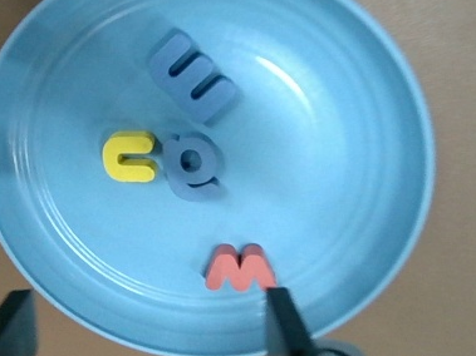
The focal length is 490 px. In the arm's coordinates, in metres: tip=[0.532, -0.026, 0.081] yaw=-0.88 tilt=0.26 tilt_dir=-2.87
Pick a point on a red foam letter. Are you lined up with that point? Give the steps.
Red foam letter: pixel (225, 267)
Spot straight below the gripper: (175, 195)
Offset right in the image ≈ 0.025 m
Offset up in the image ≈ -0.037 m
Image right, in the arm's axes = (cos(yaw), sin(yaw)) = (cos(-0.88), sin(-0.88)) = (0.637, -0.771)
Image up, in the arm's axes = (-sin(yaw), cos(yaw)) = (0.771, 0.637)
Move = offset right * image right + offset up * image up = 0.025 * (0.637, -0.771) + (-0.037) * (0.771, 0.637) = (-0.013, -0.043) m
New position = tip + move = (0.532, -0.026) + (-0.013, -0.043) = (0.519, -0.069) m
Distance to move = sqrt((-0.013)^2 + (-0.043)^2) = 0.045 m
Lined up (within 0.02 m)? 0.045 >= 0.02, so no
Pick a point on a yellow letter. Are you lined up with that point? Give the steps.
Yellow letter: pixel (122, 168)
Spot straight below the gripper: (175, 195)
Offset right in the image ≈ -0.024 m
Offset up in the image ≈ 0.016 m
Image right, in the arm's axes = (cos(yaw), sin(yaw)) = (cos(-0.88), sin(-0.88)) = (0.637, -0.771)
Image up, in the arm's axes = (-sin(yaw), cos(yaw)) = (0.771, 0.637)
Move = offset right * image right + offset up * image up = -0.024 * (0.637, -0.771) + 0.016 * (0.771, 0.637) = (-0.003, 0.029) m
New position = tip + move = (0.532, -0.026) + (-0.003, 0.029) = (0.529, 0.003) m
Distance to move = sqrt((-0.003)^2 + 0.029^2) = 0.029 m
Lined up (within 0.02 m)? 0.029 >= 0.02, so no
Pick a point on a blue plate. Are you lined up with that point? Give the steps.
Blue plate: pixel (323, 139)
Spot straight below the gripper: (175, 195)
Offset right in the image ≈ 0.067 m
Offset up in the image ≈ 0.031 m
Image right, in the arm's axes = (cos(yaw), sin(yaw)) = (cos(-0.88), sin(-0.88)) = (0.637, -0.771)
Image up, in the arm's axes = (-sin(yaw), cos(yaw)) = (0.771, 0.637)
Move = offset right * image right + offset up * image up = 0.067 * (0.637, -0.771) + 0.031 * (0.771, 0.637) = (0.067, -0.032) m
New position = tip + move = (0.532, -0.026) + (0.067, -0.032) = (0.599, -0.058) m
Distance to move = sqrt(0.067^2 + (-0.032)^2) = 0.074 m
Lined up (within 0.02 m)? 0.074 >= 0.02, so no
